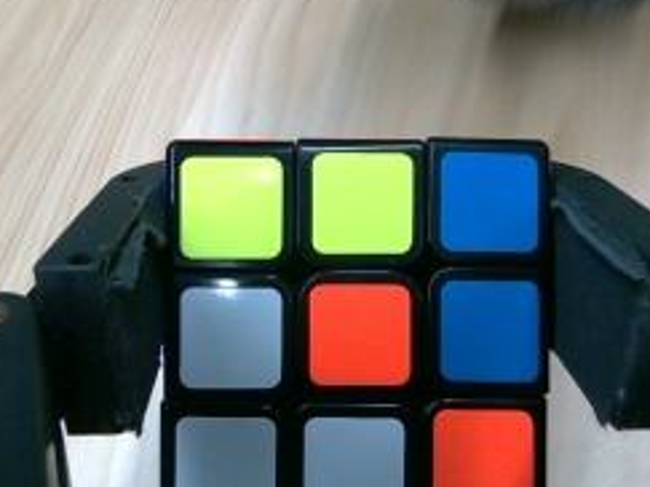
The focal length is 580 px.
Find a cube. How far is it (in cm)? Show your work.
Location: (359, 330)
Edges: (308, 335), (410, 335)
Size in pixels = 410 - 308 = 102 px
True size ≈ 1.6 cm
Distance = focal length · true size / size in pixels = 580 · 1.6 / 102 = 9.1 cm
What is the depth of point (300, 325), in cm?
9.1
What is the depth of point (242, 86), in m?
0.233
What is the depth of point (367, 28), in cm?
23.4
